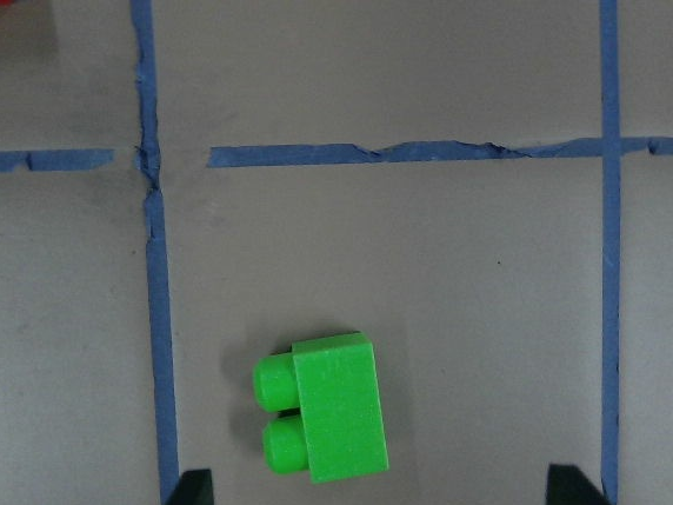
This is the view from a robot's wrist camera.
<question>How much more forward travel do the fingers need to be level with the green brick in centimeters?</question>
<answer>about 9.3 cm</answer>
<question>In which lateral direction, left or right, does the green brick sit relative to the gripper?</question>
<answer>left</answer>
